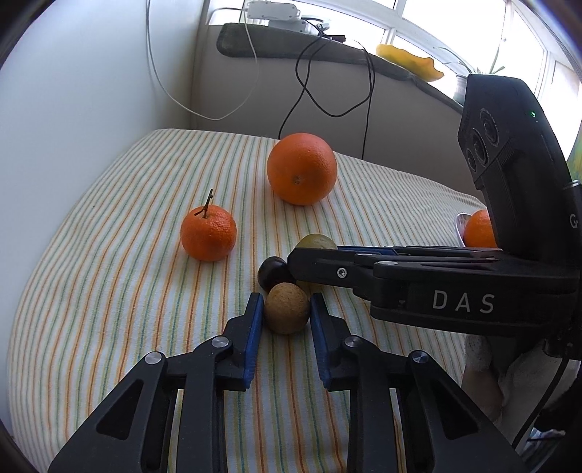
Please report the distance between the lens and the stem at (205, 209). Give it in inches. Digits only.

5

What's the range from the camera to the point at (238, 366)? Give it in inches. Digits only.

3

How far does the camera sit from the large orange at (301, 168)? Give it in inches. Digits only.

7

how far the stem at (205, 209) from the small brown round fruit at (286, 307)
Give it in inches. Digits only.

3

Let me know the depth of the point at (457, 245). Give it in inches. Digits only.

9

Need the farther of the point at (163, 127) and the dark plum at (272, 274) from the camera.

point at (163, 127)

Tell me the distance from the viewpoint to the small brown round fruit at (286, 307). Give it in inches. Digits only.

4

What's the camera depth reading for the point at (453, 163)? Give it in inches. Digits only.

20

